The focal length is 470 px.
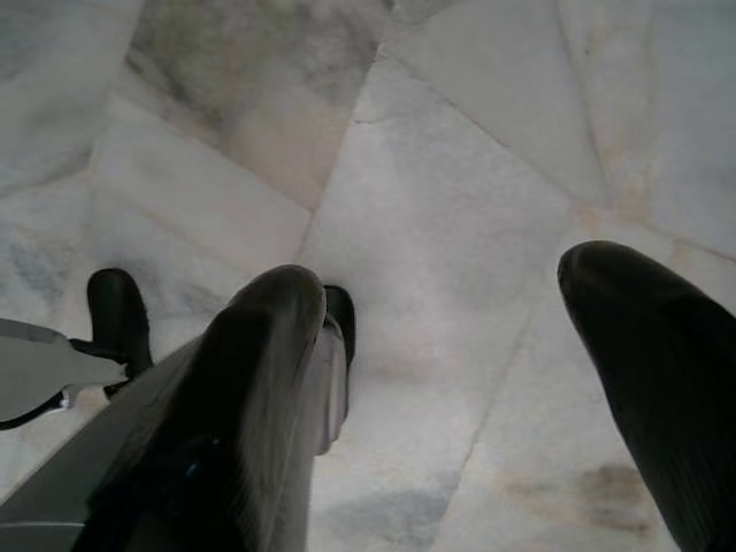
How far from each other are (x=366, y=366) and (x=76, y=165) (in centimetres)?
48.1

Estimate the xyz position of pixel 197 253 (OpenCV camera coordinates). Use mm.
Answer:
(-235, -28, 636)

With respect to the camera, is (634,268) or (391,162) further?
(391,162)

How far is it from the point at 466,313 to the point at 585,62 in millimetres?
373

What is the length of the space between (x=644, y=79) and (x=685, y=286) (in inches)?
26.99

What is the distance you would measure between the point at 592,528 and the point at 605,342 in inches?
29.10

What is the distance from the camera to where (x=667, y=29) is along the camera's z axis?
0.619 m

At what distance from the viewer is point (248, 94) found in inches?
24.43

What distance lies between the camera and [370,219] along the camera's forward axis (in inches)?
24.91

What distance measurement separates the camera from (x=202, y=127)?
62.4cm

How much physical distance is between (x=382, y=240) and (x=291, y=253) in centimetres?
12.5

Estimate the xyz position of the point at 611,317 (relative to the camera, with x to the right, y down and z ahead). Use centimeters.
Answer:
(4.3, 0.8, 8.2)

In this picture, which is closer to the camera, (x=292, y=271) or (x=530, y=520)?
(x=292, y=271)

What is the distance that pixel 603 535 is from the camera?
67.1cm

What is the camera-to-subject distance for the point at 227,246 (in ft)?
2.084

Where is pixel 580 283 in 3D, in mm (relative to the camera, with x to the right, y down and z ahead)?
(42, 2, 93)

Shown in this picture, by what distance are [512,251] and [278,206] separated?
32.3cm

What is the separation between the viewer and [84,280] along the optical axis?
0.640m

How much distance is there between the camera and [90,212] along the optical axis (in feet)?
2.074

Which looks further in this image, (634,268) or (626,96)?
(626,96)

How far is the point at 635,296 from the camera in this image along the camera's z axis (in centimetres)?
7.8
